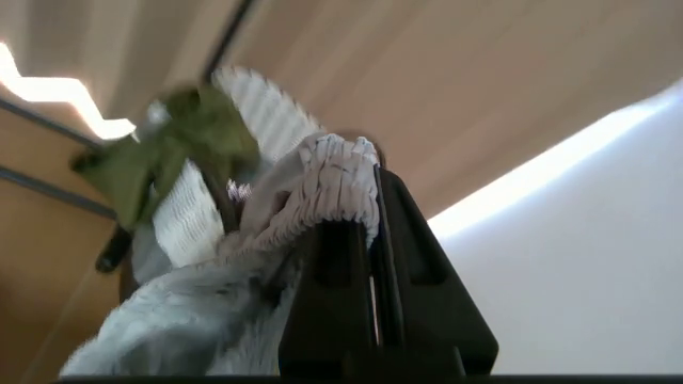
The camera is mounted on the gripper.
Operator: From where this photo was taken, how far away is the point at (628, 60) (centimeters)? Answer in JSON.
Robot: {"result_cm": 69.9}
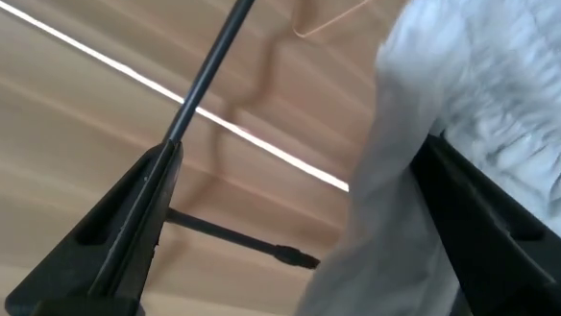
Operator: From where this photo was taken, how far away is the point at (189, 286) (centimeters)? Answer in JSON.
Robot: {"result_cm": 69.5}
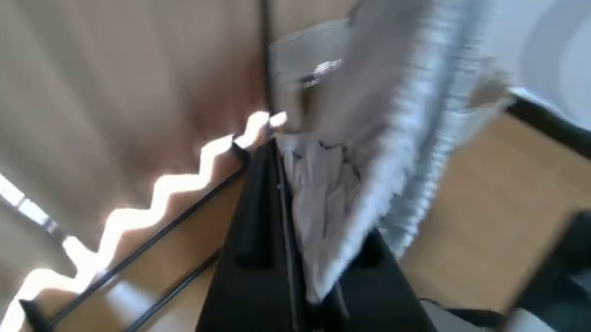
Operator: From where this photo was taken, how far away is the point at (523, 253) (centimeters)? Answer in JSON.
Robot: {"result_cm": 112.5}
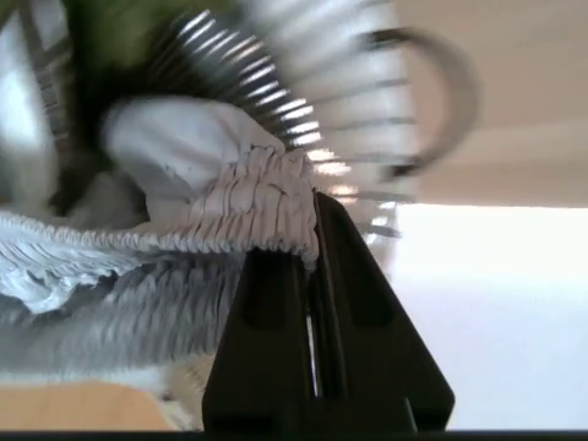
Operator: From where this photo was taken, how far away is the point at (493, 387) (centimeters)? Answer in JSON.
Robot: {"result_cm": 69.6}
